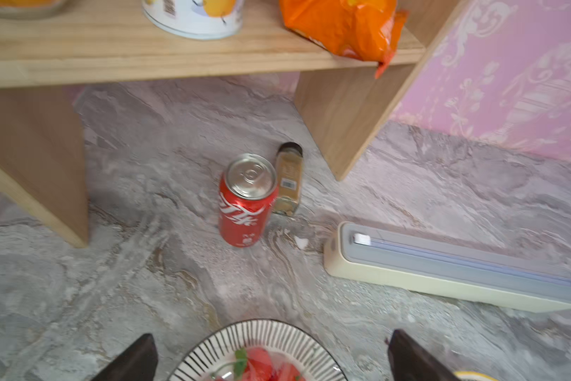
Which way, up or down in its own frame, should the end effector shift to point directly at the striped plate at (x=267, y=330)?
Move down.

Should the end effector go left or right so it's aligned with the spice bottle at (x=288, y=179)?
Right, I think.

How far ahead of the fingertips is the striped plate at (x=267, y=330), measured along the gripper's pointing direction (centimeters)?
Estimated 11 centimeters.

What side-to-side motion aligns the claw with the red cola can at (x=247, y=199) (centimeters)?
3 centimeters left or so.

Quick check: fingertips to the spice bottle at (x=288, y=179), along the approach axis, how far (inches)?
Roughly 10 inches ahead of the tips.

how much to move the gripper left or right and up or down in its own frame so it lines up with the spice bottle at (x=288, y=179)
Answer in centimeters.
It's 2 centimeters right and 3 centimeters down.

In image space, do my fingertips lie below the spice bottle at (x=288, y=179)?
Yes.

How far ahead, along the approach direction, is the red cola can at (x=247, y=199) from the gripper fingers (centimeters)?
Close to 15 centimeters.

